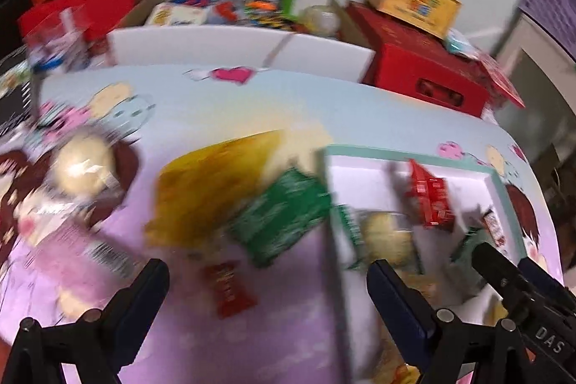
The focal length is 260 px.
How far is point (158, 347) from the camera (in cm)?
15.0
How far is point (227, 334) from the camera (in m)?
0.165
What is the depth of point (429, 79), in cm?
39.6
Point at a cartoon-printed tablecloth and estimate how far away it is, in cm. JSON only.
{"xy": [226, 364], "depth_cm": 15.3}
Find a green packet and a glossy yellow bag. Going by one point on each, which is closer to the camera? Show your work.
Green packet: pixel (280, 213), depth ~ 18.6 cm
Glossy yellow bag: pixel (213, 188), depth ~ 15.3 cm
Comparison: 15.3 < 18.6
Closer: glossy yellow bag
